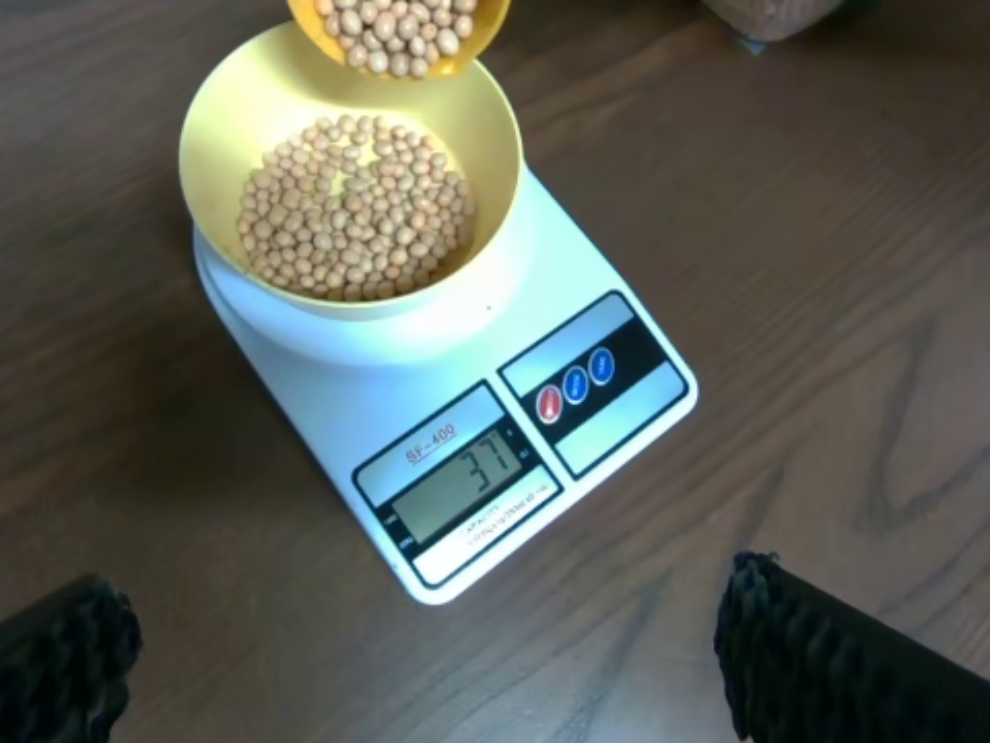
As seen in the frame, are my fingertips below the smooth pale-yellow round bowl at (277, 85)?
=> Yes.
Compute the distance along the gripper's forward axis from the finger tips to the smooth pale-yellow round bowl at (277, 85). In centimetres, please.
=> ~21.2 cm.
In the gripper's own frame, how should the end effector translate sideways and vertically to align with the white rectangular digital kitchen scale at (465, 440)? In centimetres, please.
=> Right: 1.6 cm and down: 7.0 cm.
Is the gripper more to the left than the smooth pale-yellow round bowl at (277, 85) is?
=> No.
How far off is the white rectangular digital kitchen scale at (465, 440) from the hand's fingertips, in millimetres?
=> ~174 mm.
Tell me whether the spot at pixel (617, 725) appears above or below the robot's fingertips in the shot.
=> Below.
